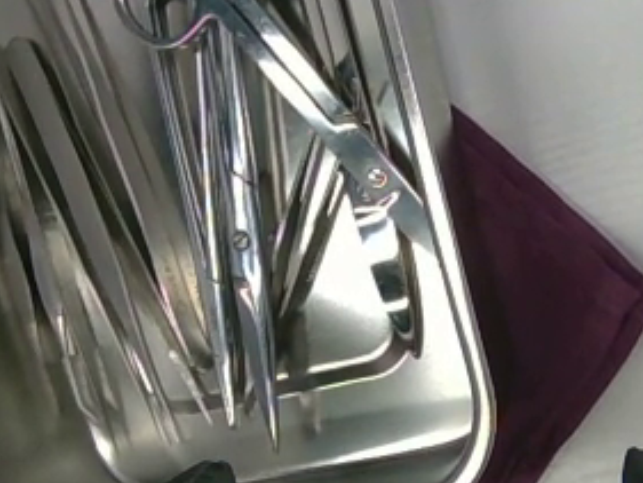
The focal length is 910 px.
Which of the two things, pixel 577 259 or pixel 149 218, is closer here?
pixel 577 259

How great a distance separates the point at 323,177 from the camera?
256 millimetres

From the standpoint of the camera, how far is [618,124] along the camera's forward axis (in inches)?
8.87

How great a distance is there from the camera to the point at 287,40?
0.250m

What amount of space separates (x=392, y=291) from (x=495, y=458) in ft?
0.177

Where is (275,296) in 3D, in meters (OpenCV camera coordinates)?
(-0.012, 0.016, 0.263)

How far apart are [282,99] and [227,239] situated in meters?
0.042

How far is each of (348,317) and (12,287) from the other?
0.362 feet

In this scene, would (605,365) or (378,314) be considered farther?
(378,314)

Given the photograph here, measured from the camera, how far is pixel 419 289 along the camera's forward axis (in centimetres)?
25.0

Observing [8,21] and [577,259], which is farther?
[8,21]

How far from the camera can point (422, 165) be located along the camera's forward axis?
204mm

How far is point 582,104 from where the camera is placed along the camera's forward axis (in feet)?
0.752

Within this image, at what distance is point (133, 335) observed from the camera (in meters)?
0.290

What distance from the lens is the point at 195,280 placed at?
279 mm

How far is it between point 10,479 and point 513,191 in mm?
167

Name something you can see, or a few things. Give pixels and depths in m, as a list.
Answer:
- scissors (294, 69): 0.250 m

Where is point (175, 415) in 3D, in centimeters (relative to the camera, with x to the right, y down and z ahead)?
(-4.5, 5.4, 28.6)
